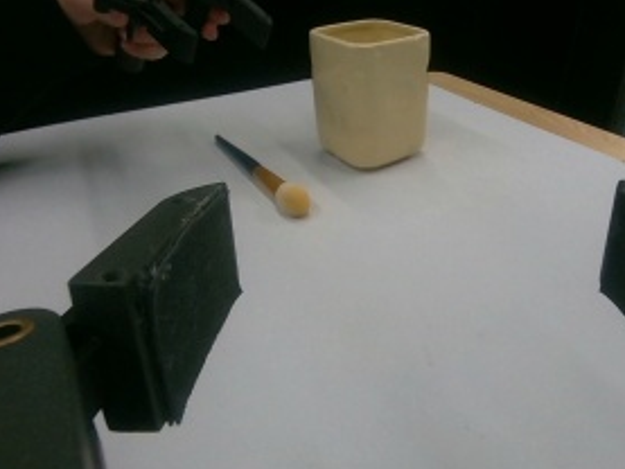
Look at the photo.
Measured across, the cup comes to 4 inches.
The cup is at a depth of 15 inches.
